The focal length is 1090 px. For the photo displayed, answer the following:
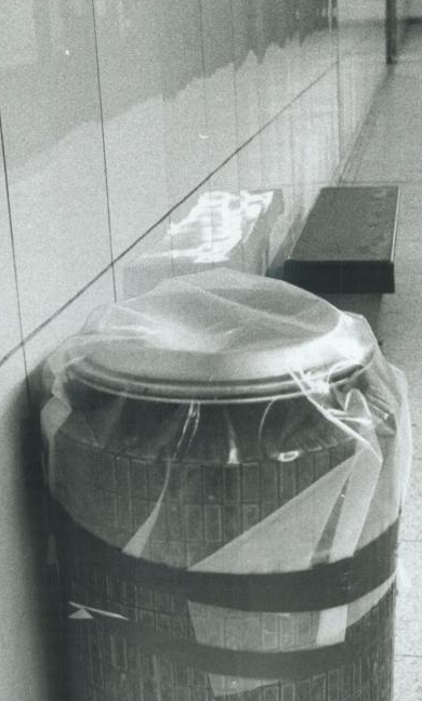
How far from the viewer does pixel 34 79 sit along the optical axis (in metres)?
1.90

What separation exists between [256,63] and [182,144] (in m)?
1.44

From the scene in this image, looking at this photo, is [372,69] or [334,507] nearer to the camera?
[334,507]

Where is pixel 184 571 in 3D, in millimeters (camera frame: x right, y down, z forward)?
(-41, 345, 1686)

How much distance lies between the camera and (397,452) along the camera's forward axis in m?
1.84

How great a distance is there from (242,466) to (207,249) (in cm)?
170

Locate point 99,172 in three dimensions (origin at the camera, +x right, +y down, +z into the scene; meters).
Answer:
(-0.23, -0.37, 2.26)

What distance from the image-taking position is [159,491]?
167cm

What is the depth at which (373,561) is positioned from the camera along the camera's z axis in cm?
182

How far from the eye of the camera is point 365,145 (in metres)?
10.9

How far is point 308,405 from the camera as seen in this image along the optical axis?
1.72 metres

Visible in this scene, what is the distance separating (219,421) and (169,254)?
1.25 meters

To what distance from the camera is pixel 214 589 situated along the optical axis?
5.53 feet

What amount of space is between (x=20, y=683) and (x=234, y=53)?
2.54m

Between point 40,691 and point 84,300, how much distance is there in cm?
76

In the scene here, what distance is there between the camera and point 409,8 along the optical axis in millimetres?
40246

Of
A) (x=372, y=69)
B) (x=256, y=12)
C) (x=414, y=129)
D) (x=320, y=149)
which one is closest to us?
(x=256, y=12)

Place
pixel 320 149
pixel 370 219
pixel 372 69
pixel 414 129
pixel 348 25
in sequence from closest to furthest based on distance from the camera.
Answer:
pixel 370 219, pixel 320 149, pixel 348 25, pixel 414 129, pixel 372 69

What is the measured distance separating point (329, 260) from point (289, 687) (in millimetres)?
2897

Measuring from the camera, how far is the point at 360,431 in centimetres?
174

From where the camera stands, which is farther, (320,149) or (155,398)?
(320,149)

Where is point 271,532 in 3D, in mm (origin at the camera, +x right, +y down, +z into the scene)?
(93, 282, 1675)

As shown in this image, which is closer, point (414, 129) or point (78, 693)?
point (78, 693)
